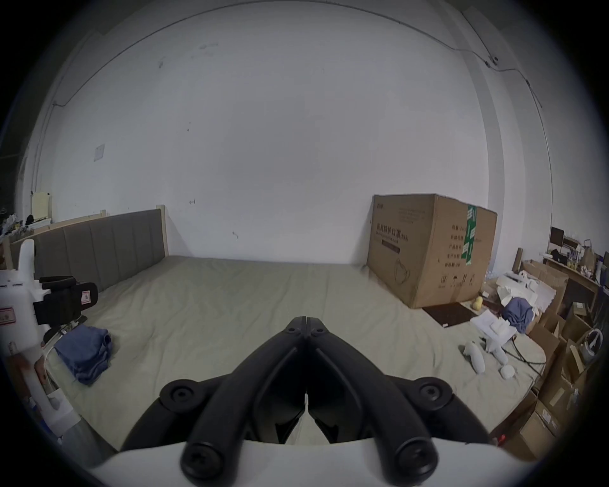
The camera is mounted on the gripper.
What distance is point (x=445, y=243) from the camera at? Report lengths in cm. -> 60.0 cm.
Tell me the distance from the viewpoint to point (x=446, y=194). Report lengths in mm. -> 1121 mm.
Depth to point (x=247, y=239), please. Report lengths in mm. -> 1177 mm.
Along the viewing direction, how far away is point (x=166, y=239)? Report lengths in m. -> 1.127 m.
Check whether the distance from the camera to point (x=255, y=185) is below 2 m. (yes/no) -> Yes.
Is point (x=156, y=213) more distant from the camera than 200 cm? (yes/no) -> No.
